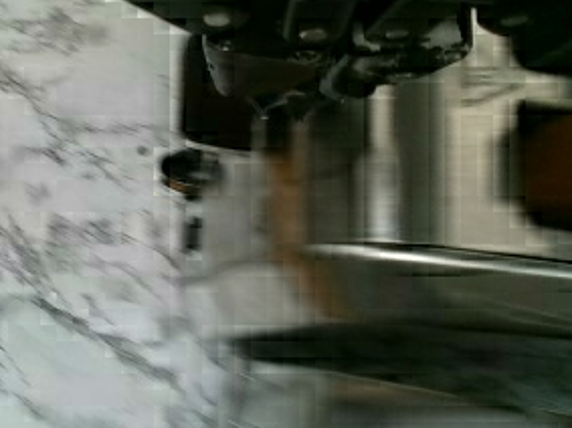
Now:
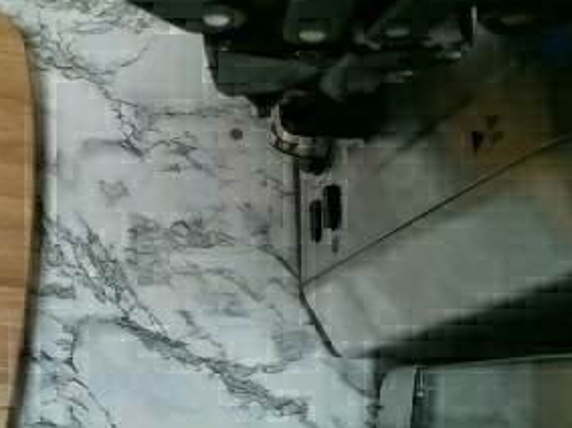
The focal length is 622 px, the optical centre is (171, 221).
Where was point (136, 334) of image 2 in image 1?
[48, 311]
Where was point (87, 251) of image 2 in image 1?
[13, 242]
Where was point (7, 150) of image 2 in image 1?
out of view
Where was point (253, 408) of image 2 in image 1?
[136, 375]
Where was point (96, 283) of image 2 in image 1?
[18, 269]
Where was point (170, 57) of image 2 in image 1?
[96, 79]
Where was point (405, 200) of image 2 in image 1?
[232, 250]
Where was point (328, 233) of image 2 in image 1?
[193, 253]
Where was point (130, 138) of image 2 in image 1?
[53, 147]
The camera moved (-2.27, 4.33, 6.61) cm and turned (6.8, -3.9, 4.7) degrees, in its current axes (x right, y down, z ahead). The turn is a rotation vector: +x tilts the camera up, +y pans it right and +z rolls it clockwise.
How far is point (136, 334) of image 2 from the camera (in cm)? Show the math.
Same point in image 1: (48, 311)
Lens distortion: small
With the camera's turn undone = (48, 311) rotated by (-6.8, 3.9, -4.7) degrees = (100, 395)
Shift in y = 395 − 334 = 61 px
Pixels from centre = 395 − 221 = 174 px
Depth = (focal length × move down − pixels from centre × move ahead) ÷ shift = (622 × 4.33 − 174 × 6.61) ÷ 61 = (2693.26 − 1150.14) ÷ 61 = 1543.12 ÷ 61 = 25.3 cm
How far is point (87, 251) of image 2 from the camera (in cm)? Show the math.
Same point in image 1: (13, 242)
Lens distortion: small
With the camera's turn undone = (13, 242) rotated by (-6.8, 3.9, -4.7) degrees = (61, 327)
Shift in y = 327 − 251 = 76 px
Pixels from centre = 327 − 221 = 106 px
Depth = (focal length × move down − pixels from centre × move ahead) ÷ shift = (622 × 4.33 − 106 × 6.61) ÷ 76 = (2693.26 − 700.66) ÷ 76 = 1992.6 ÷ 76 = 26.2 cm
